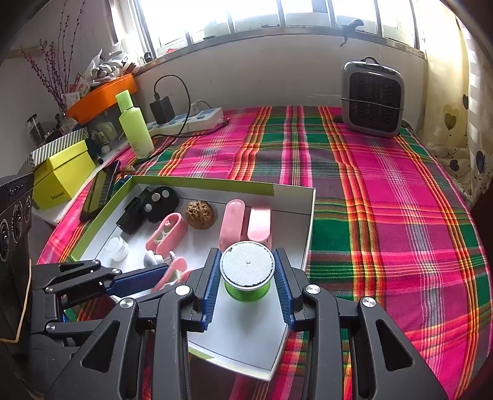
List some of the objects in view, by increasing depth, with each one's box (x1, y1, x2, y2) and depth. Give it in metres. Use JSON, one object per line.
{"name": "shallow white box", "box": [71, 176, 315, 381], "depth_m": 0.111}
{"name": "black plastic object", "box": [116, 189, 151, 235], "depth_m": 0.201}
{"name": "black plastic object", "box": [143, 186, 179, 223], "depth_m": 0.205}
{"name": "gray portable heater", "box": [341, 57, 404, 138], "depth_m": 0.219}
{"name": "black smartphone", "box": [79, 160, 120, 223], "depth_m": 0.280}
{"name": "light green bottle", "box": [116, 90, 154, 158], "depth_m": 0.307}
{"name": "white power strip", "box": [147, 108, 223, 137], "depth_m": 0.367}
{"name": "black power adapter", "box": [150, 92, 175, 124], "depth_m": 0.392}

